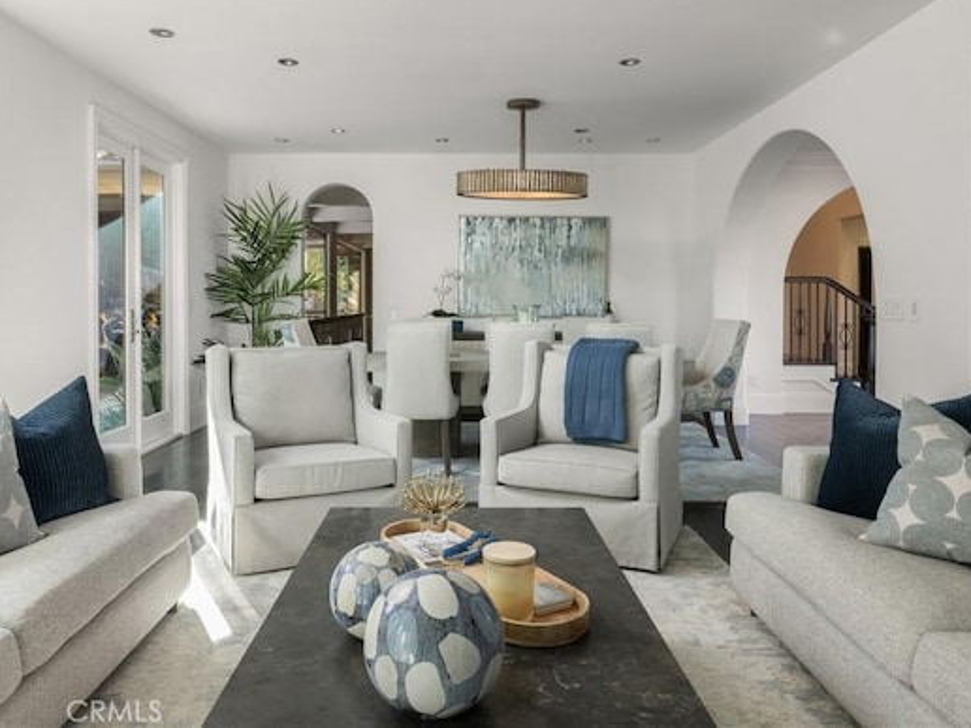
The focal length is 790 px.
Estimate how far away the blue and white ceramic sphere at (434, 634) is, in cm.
136.0
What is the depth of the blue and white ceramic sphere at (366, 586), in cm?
167.7
